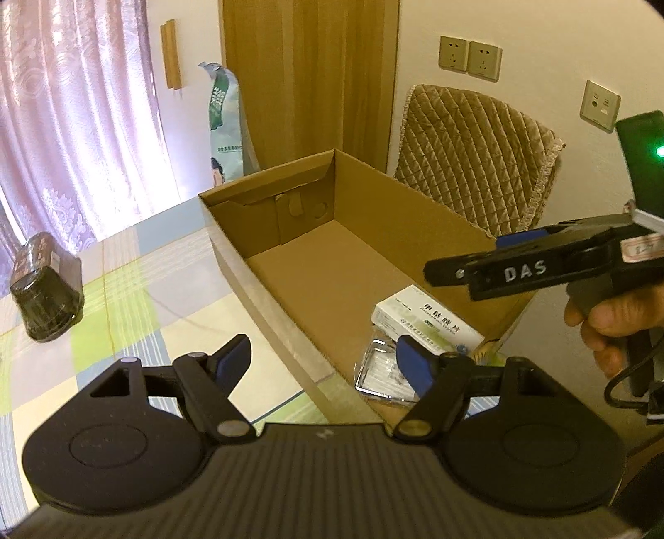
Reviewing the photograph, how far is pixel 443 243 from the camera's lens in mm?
341

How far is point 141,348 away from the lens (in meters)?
0.33

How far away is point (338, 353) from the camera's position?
338mm

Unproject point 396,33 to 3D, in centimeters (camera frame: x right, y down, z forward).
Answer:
(19.5, -63.2, 65.7)

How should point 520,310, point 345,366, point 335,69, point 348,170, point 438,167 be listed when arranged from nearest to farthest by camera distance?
point 520,310
point 345,366
point 348,170
point 335,69
point 438,167

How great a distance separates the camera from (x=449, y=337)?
0.31 meters

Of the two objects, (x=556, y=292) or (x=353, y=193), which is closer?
(x=353, y=193)

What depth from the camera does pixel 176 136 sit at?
0.96m

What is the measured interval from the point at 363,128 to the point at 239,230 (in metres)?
0.56

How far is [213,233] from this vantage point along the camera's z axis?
339 mm

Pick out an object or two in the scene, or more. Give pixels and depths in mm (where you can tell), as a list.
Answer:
- box (233, 265)
- table (137, 299): 388 mm
- clear packet (384, 369)
- dark jar (46, 290)

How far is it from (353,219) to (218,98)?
27.8 cm

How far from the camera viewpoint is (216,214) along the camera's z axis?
1.216 ft

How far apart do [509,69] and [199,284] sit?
76.1cm

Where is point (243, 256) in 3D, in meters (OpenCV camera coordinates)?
(-0.119, -0.012, 0.440)

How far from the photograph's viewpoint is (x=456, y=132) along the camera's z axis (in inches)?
25.45

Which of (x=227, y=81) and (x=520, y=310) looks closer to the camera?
(x=520, y=310)

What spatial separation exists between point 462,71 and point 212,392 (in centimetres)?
81.5
